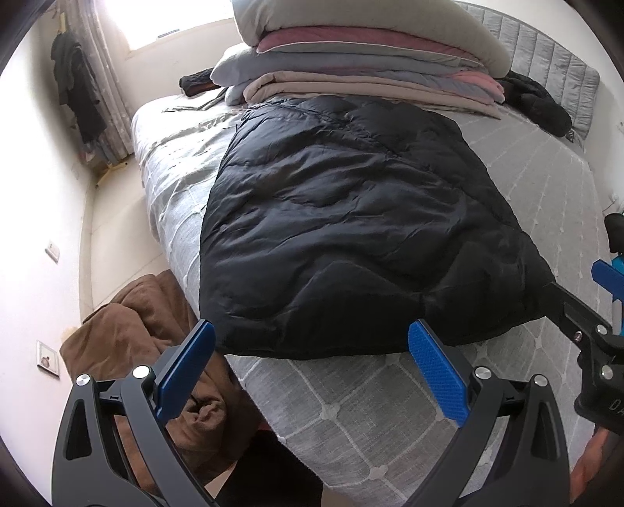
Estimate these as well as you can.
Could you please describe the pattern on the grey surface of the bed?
It has a pattern of pale crisscrossing lines that form diamond shapes.

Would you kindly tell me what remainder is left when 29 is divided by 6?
The remainder is 5, because 6 times 4 is 24 and 29 minus 24 is 5.

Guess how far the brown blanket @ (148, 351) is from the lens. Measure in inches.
About 10.0 in from the camera.

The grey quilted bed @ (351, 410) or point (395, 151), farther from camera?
Point (395, 151) is the farther one.

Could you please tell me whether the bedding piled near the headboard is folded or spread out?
The bedding is folded and stacked in a pile.

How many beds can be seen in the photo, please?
One bed.

